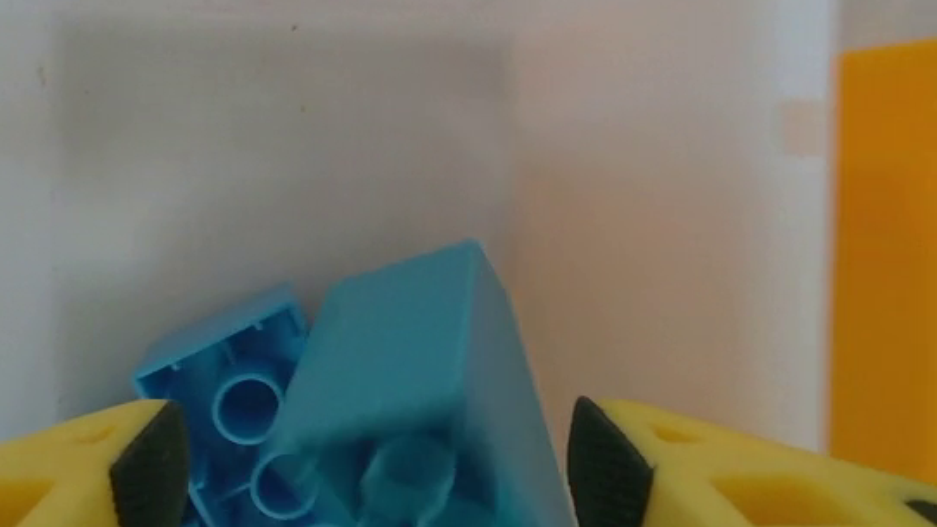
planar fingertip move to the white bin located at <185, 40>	4.0 cm left; 3.7 cm up
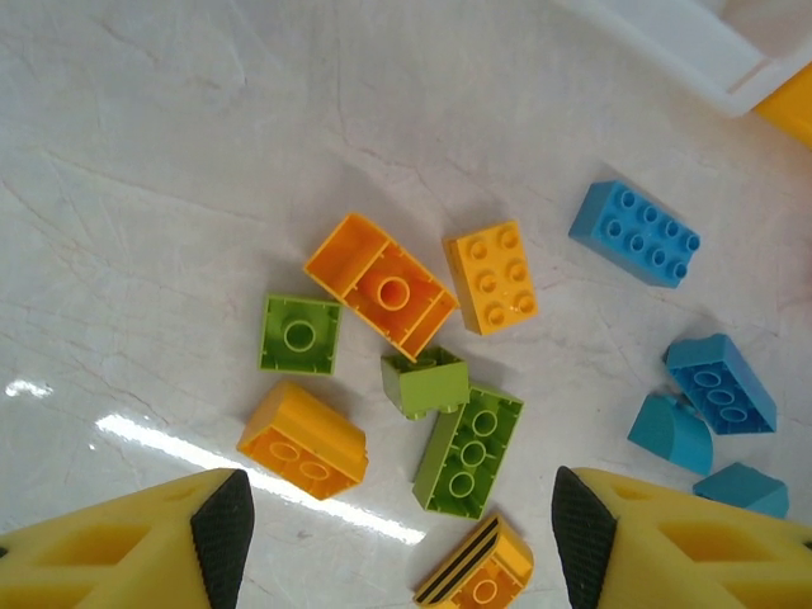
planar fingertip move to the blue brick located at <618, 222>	10.7 cm right; 0.3 cm up
